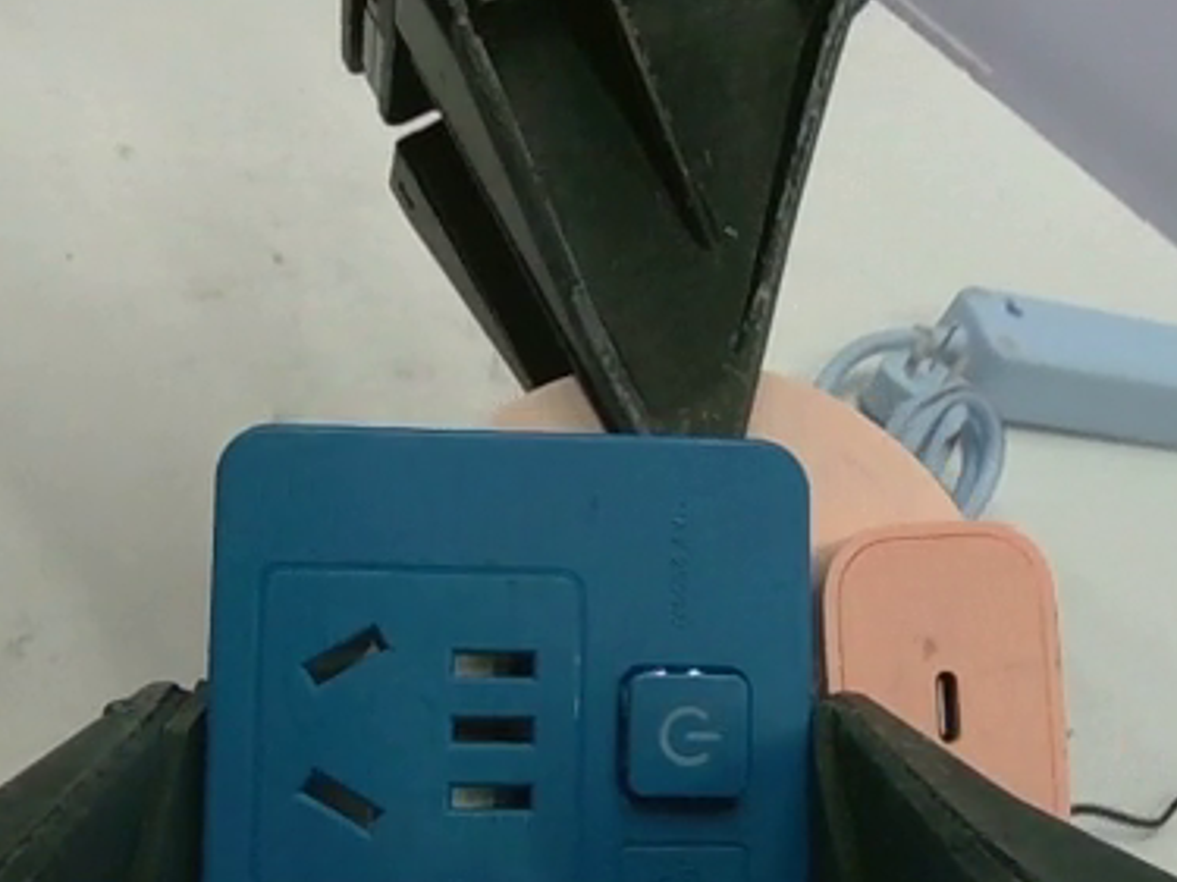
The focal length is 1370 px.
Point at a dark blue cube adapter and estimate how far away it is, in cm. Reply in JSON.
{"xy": [510, 607], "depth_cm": 12.9}
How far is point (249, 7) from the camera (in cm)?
55.9
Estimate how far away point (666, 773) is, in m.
0.127
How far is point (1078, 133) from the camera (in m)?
0.715
